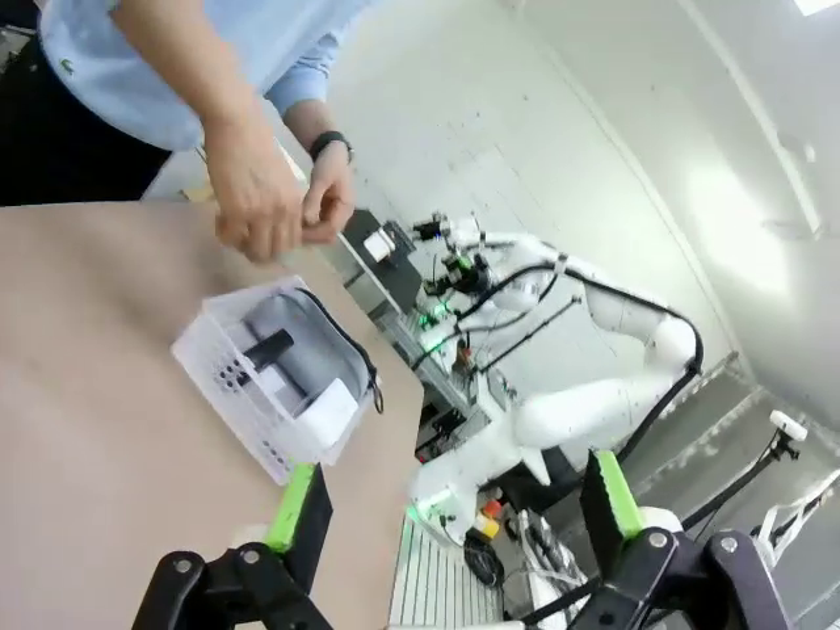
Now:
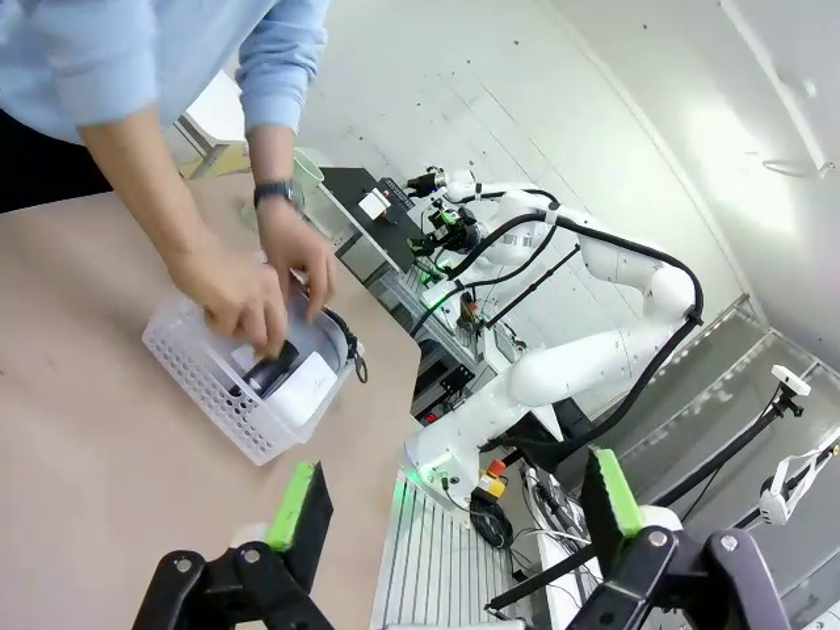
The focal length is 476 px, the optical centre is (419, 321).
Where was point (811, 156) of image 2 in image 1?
[807, 219]
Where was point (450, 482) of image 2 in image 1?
[448, 519]
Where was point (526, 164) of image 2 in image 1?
[526, 218]
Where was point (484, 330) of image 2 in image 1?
[478, 375]
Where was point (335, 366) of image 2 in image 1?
[356, 395]
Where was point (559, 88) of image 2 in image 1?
[564, 144]
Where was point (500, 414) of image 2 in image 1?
[501, 455]
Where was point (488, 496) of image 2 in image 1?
[482, 537]
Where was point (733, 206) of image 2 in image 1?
[727, 266]
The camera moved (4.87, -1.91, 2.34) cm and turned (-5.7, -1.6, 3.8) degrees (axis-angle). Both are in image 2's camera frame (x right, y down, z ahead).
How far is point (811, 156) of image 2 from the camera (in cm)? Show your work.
Match in image 1: (807, 219)
Lens distortion: too large to triangulate
Depth ≈ 163.5 cm
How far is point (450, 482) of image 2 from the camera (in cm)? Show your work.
Match in image 1: (448, 519)
Lens distortion: too large to triangulate
Depth ≈ 103.0 cm
